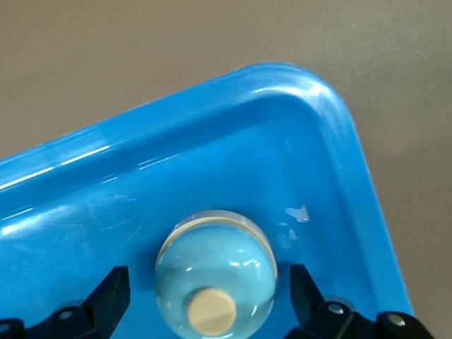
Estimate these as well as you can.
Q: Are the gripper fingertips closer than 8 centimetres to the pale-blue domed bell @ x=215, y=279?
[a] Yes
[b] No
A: a
